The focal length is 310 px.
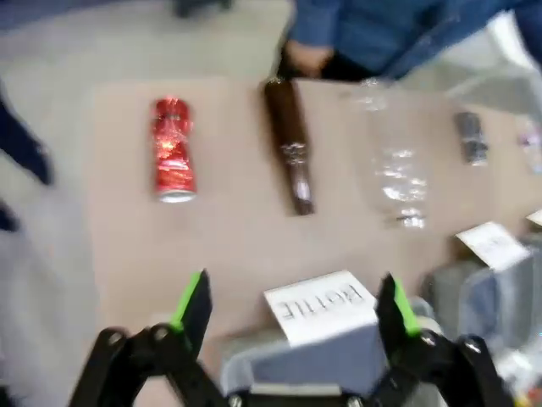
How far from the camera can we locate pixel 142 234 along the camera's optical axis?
1.237ft

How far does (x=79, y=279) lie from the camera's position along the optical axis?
1.067m

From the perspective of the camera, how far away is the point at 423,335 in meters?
0.095

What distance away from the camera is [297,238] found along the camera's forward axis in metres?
0.432

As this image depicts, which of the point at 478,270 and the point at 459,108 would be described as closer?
the point at 478,270

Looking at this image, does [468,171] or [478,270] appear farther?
[468,171]

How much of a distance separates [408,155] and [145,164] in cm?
43.8

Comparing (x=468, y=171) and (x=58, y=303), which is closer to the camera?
(x=468, y=171)

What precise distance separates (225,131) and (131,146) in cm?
13.5

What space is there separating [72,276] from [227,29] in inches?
55.51

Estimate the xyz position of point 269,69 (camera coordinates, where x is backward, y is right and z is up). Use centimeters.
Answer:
(-144.4, -0.7, 69.4)

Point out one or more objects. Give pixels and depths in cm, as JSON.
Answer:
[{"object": "red can", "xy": [171, 162], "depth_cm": 35.7}]

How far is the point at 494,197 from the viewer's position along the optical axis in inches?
22.62

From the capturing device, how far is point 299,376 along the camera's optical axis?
0.396 m

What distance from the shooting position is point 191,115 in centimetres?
41.8

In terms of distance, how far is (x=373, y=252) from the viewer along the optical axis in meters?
0.462

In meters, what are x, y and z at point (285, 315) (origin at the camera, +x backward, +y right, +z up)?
(-0.357, 0.018, -0.130)

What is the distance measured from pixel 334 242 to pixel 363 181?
11.1 centimetres
